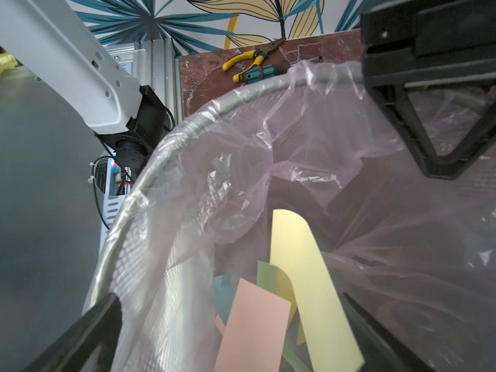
[request] Does the end effector have to travel left to line up with the yellow note seen at (335, 353)?
[reply] No.
[request] How far is the yellow note seen at (335, 353) displaced vertically from the end effector's aim, in the end effector frame? Say it as you would aloud.
[reply] Seven millimetres down.
